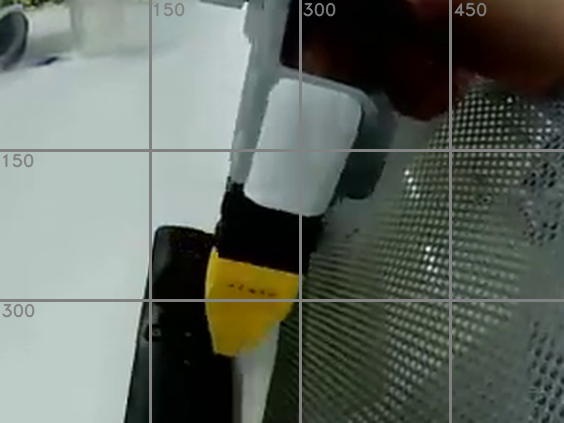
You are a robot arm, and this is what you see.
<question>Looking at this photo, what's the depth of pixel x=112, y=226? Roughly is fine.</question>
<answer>209 mm</answer>
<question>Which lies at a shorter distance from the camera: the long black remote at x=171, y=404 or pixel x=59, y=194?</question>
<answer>the long black remote at x=171, y=404</answer>
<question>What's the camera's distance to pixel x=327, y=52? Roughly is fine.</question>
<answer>79 mm</answer>
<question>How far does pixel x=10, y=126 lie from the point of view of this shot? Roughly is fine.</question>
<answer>308 mm</answer>
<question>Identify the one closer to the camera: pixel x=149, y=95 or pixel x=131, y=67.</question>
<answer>pixel x=149, y=95</answer>
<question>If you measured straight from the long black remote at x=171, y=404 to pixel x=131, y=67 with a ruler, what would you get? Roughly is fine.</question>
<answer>470 mm</answer>
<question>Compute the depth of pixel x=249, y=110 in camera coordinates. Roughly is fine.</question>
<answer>83 mm</answer>
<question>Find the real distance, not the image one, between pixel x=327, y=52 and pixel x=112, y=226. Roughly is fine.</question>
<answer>171 mm</answer>
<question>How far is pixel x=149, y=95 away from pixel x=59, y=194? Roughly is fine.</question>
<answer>192 mm</answer>
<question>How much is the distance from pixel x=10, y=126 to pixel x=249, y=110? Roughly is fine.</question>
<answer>335 mm</answer>
